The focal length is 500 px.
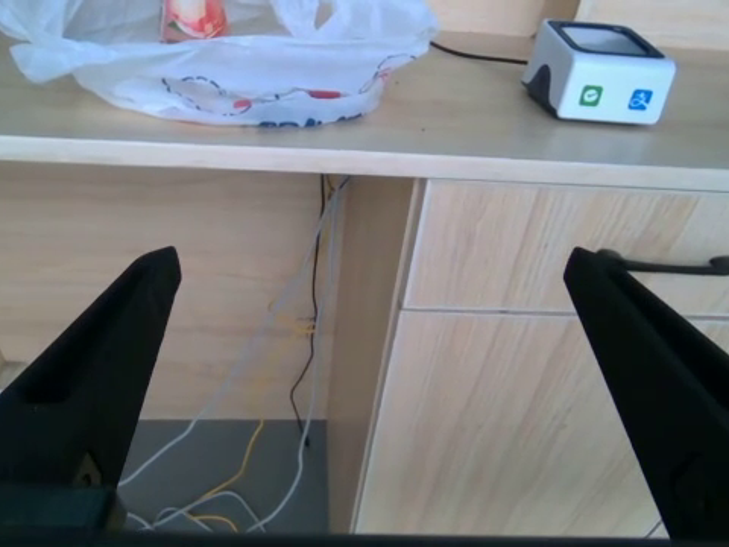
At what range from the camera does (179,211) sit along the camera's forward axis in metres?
0.899

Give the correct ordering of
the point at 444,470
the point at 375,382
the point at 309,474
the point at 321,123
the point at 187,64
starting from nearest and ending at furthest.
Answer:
the point at 187,64 → the point at 321,123 → the point at 375,382 → the point at 444,470 → the point at 309,474

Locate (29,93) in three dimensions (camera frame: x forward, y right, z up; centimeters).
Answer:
(40.7, -28.4, 15.3)

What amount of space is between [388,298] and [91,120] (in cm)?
29.3

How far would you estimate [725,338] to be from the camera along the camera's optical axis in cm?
53.0

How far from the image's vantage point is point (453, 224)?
40.9 cm

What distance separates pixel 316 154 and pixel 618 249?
10.90 inches

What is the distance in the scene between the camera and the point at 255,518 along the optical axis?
1.078 metres

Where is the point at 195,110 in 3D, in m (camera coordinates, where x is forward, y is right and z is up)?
(0.366, -0.126, 0.121)

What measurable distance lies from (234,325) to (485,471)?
0.632 m

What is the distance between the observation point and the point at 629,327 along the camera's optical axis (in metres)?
0.104

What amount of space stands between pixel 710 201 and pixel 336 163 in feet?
1.016

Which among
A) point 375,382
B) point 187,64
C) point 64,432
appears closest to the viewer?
point 64,432

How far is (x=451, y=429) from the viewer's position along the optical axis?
57.7cm

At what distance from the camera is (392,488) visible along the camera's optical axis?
0.633 meters

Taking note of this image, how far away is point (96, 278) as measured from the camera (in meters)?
0.978

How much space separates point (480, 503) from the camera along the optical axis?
676 millimetres

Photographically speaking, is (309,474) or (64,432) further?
(309,474)

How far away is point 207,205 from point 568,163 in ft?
2.215

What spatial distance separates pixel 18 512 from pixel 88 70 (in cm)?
37.0

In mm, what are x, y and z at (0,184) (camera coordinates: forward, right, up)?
(838, -639, 156)

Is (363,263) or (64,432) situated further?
(363,263)

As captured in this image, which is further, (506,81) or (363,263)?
(363,263)
